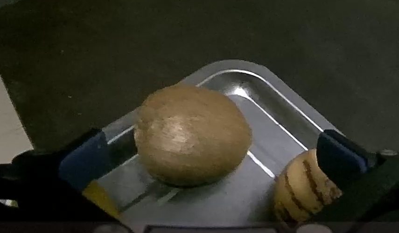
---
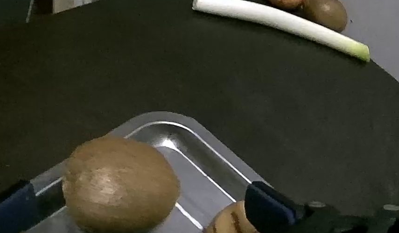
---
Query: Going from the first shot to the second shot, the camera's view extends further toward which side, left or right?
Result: Right
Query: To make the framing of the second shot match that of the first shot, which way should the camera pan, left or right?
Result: Left
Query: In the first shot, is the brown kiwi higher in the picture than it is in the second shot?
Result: Yes
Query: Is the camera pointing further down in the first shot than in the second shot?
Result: Yes
